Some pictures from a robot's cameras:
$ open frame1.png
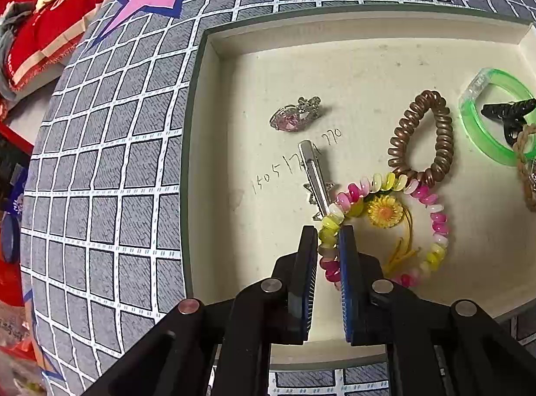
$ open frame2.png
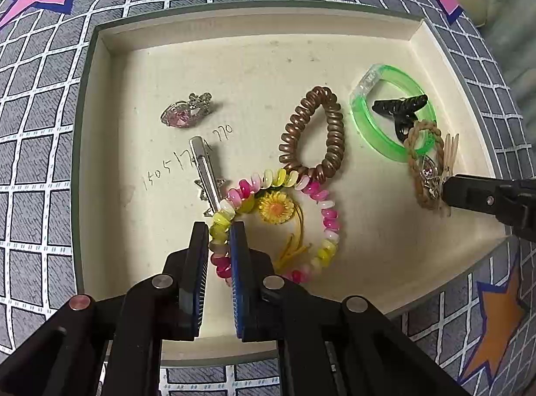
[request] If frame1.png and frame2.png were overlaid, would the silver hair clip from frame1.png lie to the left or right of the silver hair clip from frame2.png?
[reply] right
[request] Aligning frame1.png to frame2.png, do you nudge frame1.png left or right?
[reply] left
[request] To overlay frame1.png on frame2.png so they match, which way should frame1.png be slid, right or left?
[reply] left
